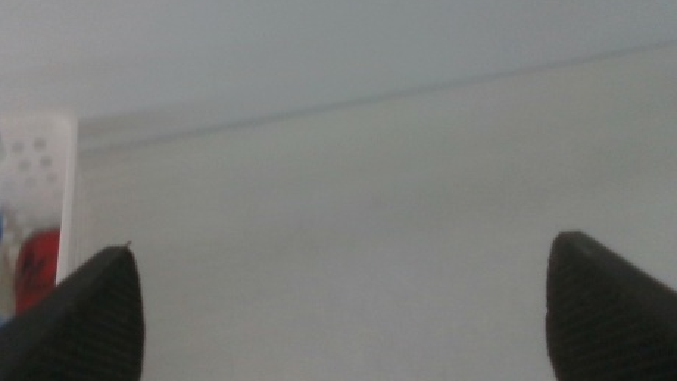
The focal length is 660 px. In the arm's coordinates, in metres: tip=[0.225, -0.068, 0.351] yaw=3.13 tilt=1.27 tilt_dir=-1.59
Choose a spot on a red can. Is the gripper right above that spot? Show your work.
Red can: at (34, 277)
Where the gripper would land: below the image
Gap right in the image ≈ -0.212 m
Gap up in the image ≈ 0.233 m
Image right, in the arm's axes = (cos(yaw), sin(yaw)) = (cos(3.13), sin(3.13)) = (-1.000, 0.012)
Image up, in the arm's axes = (-sin(yaw), cos(yaw)) = (-0.012, -1.000)
Move = gap right × image right + gap up × image up = -0.212 × (-1.000, 0.012) + 0.233 × (-0.012, -1.000) = (0.209, -0.236) m
Target = tip + move = (0.225, -0.068) + (0.209, -0.236) = (0.434, -0.304) m
Length of the move = √(0.209² + (-0.236)²) = 0.315 m
Lined up (within 0.02 m)? 0.315 ≥ 0.02, so no
